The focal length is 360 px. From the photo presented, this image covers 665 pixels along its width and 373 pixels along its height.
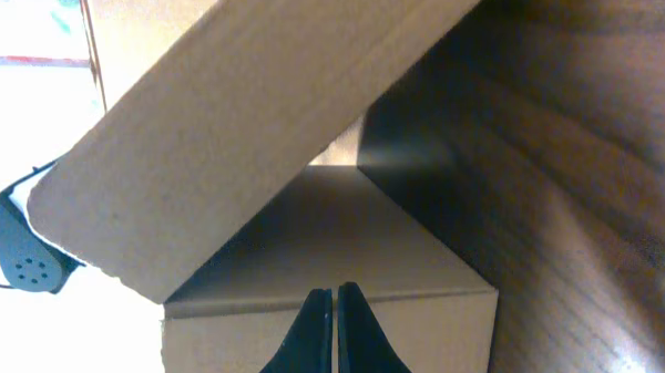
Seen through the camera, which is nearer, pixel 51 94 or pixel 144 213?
pixel 144 213

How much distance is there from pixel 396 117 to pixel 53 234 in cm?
15.6

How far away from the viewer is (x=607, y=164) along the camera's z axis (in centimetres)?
7.3

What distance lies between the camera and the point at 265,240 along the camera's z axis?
0.451 ft

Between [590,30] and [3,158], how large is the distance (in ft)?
4.13

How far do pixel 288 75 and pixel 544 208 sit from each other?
71 millimetres

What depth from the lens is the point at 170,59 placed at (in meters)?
0.07

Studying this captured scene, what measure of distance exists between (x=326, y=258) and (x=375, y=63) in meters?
0.07

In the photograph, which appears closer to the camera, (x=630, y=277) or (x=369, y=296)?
(x=630, y=277)

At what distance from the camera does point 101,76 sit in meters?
0.87

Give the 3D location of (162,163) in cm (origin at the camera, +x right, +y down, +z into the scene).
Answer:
(-3.7, -0.5, 7.8)

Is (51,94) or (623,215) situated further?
(51,94)

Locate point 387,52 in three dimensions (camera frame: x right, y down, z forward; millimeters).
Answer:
(12, -29, 78)

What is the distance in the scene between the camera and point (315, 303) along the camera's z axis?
8.0 cm

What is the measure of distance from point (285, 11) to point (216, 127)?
28 mm

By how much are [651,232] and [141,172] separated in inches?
3.96

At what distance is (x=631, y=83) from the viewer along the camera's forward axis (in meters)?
0.07

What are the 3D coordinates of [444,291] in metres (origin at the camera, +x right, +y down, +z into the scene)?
(0.034, 0.031, 0.107)

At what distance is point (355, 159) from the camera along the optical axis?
11.22 inches

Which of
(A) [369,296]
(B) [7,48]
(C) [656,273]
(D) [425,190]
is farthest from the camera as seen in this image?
(B) [7,48]

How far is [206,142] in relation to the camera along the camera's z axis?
0.08m

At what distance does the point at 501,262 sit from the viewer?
0.356ft

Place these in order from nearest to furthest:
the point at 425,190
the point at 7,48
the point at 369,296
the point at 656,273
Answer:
1. the point at 656,273
2. the point at 369,296
3. the point at 425,190
4. the point at 7,48
